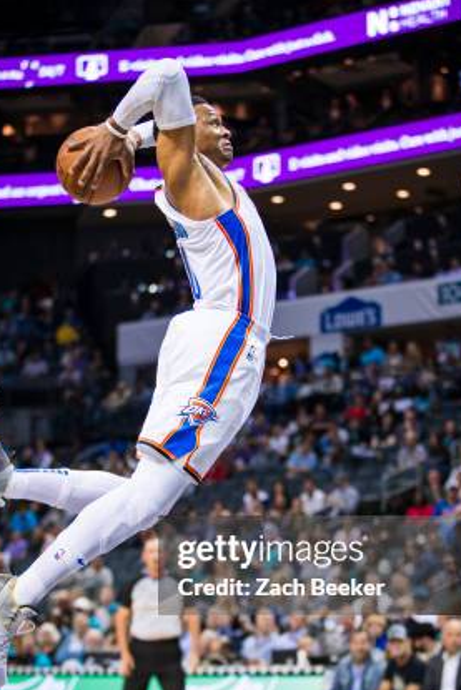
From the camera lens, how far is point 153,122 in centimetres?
573

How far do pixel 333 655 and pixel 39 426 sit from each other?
15411 millimetres

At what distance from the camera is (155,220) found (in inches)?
1434

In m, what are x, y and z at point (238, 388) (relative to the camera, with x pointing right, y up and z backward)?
(0.03, -0.17, -5.58)

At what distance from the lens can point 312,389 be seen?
25060 mm

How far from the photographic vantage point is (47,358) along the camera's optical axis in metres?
31.2

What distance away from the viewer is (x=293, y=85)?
34.2 metres

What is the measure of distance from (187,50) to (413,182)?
19.5 ft

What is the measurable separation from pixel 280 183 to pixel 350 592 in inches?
915

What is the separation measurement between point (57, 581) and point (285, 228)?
29275 millimetres

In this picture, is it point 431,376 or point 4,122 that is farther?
point 4,122

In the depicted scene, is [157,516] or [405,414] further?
[405,414]

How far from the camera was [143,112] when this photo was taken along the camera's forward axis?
211 inches

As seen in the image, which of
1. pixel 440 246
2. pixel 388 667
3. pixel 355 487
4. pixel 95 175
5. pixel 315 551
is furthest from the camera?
pixel 440 246

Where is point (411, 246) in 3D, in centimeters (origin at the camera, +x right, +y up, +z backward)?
(346, 187, -2746)

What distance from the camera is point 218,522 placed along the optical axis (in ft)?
25.8

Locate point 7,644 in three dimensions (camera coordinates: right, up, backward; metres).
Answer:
(-0.85, -1.15, -5.46)

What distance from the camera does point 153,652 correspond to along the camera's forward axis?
13223 mm

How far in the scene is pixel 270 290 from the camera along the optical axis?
5835mm

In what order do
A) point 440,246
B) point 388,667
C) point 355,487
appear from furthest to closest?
point 440,246, point 355,487, point 388,667

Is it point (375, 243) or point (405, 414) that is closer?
point (405, 414)

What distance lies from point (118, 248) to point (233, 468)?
13125mm

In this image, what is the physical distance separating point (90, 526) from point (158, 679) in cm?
835
